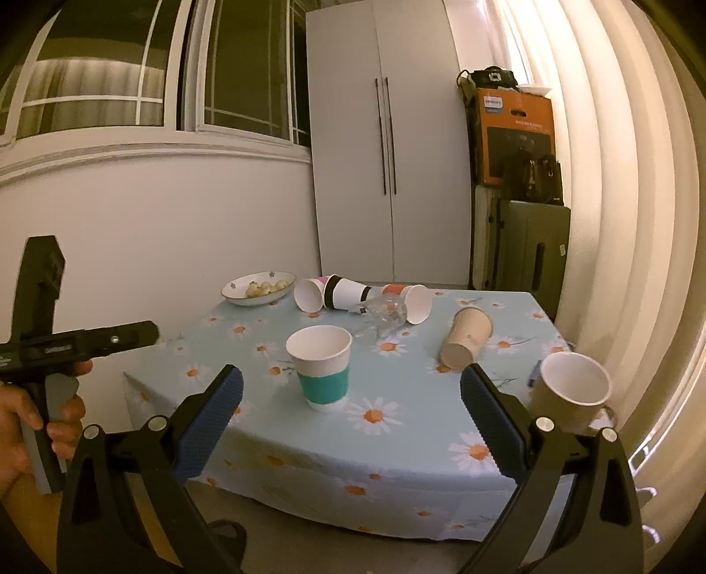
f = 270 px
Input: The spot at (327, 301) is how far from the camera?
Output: ~56.4cm
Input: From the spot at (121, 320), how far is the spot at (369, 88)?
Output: ~175.2cm
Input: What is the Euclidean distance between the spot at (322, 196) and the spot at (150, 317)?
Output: ~133.6cm
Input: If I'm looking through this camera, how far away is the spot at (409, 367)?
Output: ~38.5cm
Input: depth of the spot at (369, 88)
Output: ~134.5cm
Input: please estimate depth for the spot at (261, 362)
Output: ~42.1cm
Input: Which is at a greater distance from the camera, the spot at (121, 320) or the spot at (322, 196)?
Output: The spot at (322, 196)
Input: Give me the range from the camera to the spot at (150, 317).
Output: ~67.8cm
